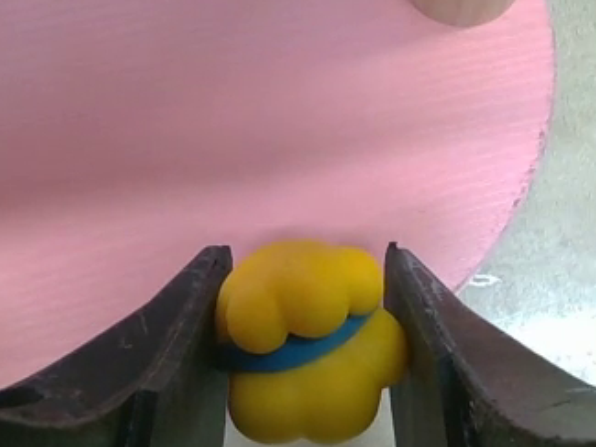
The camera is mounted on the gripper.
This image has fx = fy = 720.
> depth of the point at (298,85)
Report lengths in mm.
180 millimetres.
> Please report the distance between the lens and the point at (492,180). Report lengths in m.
0.169 metres.
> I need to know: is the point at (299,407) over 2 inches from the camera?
Yes.
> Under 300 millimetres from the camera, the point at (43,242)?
Yes.
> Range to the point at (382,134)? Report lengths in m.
0.174 metres.
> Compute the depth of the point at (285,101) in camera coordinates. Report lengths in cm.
17.9 centimetres.
